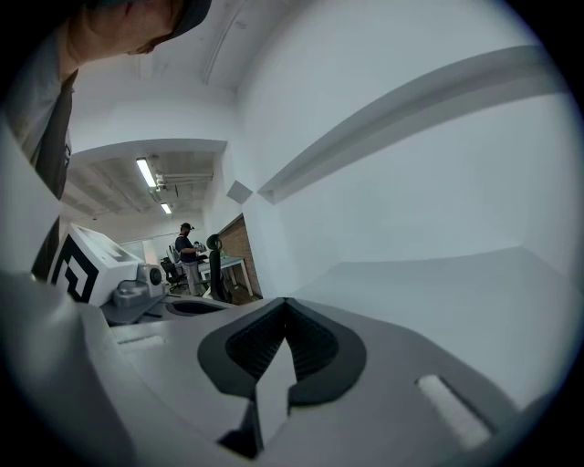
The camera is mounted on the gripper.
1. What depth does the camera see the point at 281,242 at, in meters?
1.33
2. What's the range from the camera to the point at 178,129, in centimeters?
92
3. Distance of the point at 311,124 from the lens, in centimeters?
65
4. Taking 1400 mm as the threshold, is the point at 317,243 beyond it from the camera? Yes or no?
No
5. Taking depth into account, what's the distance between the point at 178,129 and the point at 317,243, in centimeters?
165
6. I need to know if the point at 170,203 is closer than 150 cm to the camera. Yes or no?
No
